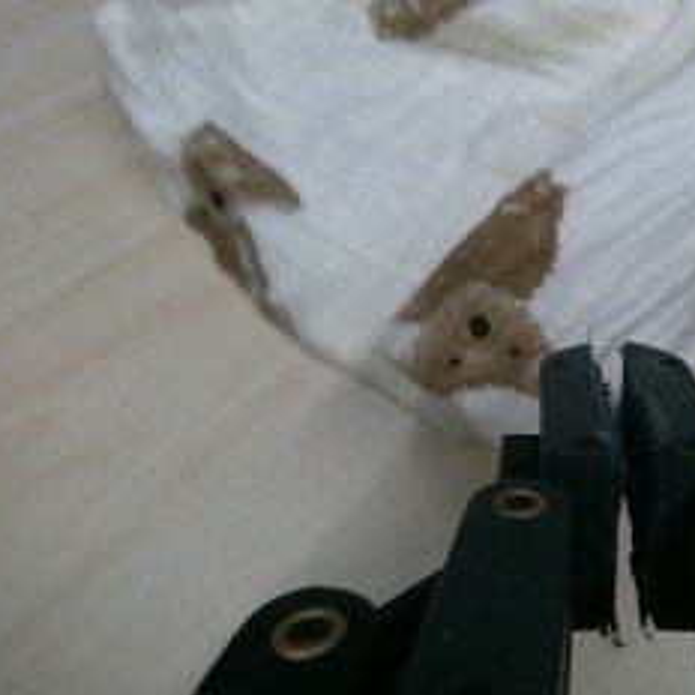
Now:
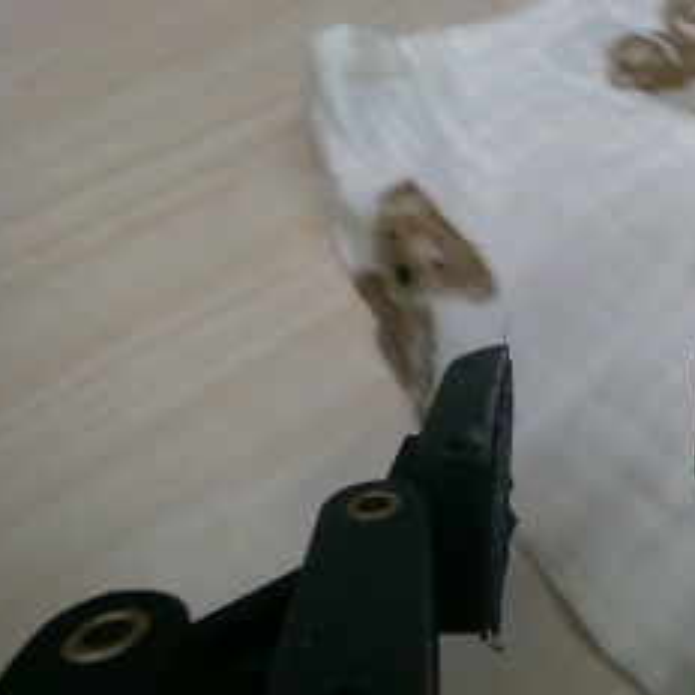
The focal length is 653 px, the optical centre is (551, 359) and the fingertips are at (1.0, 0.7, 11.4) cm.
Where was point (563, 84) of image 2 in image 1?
[336, 42]
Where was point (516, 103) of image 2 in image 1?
[298, 61]
